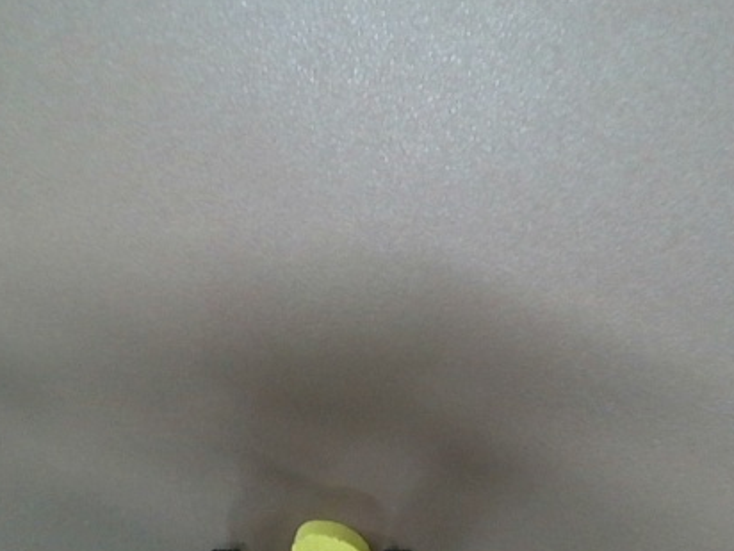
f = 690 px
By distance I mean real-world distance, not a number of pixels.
measured distance point (255,430) to point (674,480): 94 mm
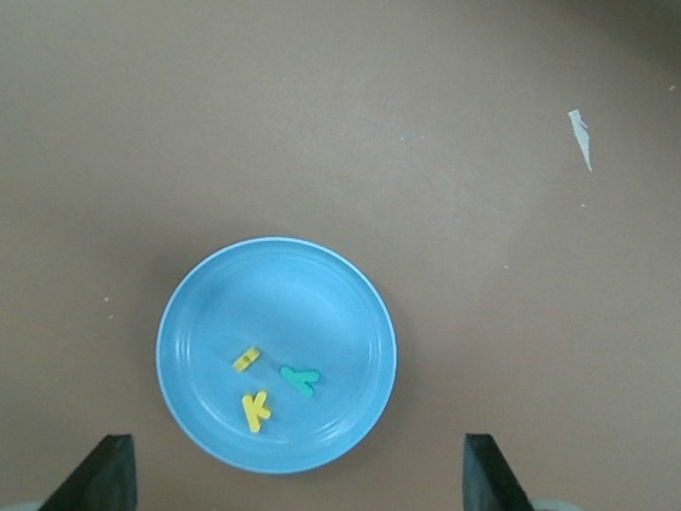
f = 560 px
measured distance point (96,96) to point (582,310): 456 mm
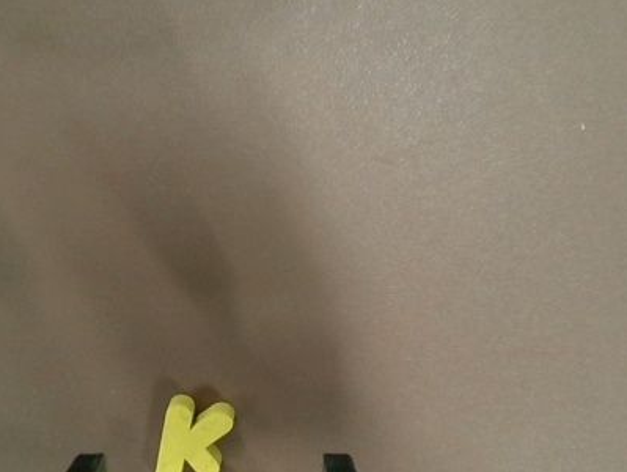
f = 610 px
measured distance point (91,460) to point (179,74): 110 mm
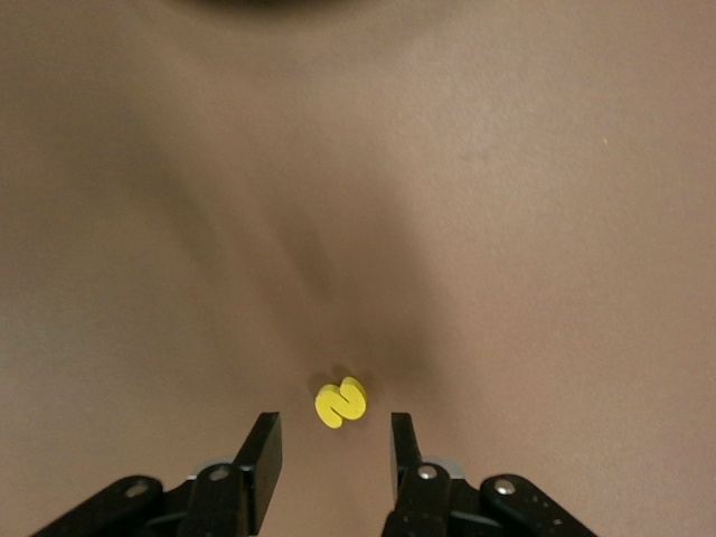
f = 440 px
measured distance point (128,129) to point (589,67): 202 mm
